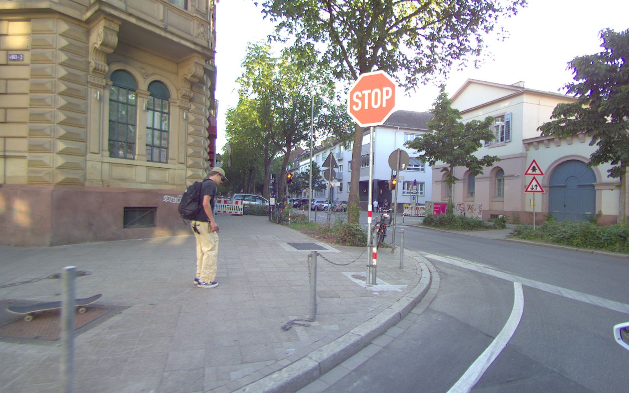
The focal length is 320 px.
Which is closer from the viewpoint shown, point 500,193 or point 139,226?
point 139,226

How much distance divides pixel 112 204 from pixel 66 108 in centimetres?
233

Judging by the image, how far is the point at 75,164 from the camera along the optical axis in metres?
7.57

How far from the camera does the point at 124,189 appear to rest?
8378 mm

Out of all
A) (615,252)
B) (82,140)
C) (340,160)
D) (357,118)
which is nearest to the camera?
(357,118)

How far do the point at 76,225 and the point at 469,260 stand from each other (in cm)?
933

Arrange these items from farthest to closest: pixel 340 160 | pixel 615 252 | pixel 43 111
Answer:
pixel 340 160 → pixel 615 252 → pixel 43 111

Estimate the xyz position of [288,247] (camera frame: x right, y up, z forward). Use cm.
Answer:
(-69, -112, 776)

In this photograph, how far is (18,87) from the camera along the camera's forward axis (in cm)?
733

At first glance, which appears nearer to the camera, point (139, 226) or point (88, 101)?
point (88, 101)

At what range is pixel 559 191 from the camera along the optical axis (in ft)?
64.6

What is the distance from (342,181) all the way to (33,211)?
146 feet

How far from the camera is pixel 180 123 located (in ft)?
31.3

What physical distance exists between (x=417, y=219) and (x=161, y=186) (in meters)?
17.1

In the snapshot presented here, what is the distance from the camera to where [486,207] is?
23958 mm

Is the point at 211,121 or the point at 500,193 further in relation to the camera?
the point at 500,193

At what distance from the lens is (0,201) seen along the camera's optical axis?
7.20 metres

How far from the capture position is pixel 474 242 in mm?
11457

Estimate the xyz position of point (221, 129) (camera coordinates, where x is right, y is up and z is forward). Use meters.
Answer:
(-14.73, 10.38, 50.02)

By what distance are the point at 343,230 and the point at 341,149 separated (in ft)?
139

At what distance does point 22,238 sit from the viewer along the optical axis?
23.5 feet

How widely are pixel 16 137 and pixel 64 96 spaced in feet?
4.70

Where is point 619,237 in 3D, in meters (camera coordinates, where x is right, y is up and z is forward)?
(10.47, -1.30, 11.16)
